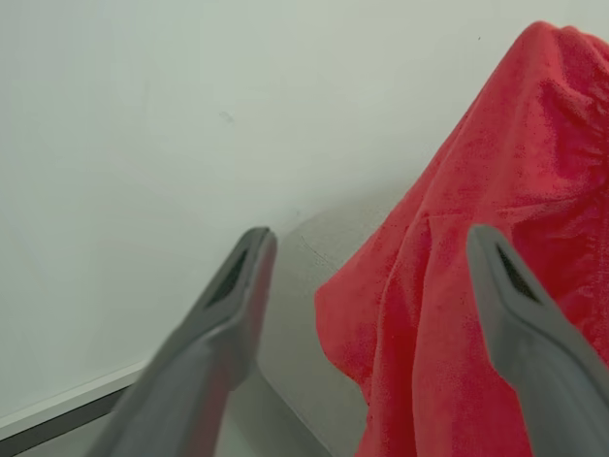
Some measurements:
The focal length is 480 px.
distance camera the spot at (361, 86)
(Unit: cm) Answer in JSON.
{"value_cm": 76.8}
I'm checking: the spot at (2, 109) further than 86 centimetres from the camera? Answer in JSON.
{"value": false}
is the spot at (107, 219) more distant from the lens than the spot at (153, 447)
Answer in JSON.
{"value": true}
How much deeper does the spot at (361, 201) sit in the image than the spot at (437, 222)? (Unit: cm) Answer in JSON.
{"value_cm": 65.2}
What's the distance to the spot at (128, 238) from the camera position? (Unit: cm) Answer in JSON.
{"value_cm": 64.3}
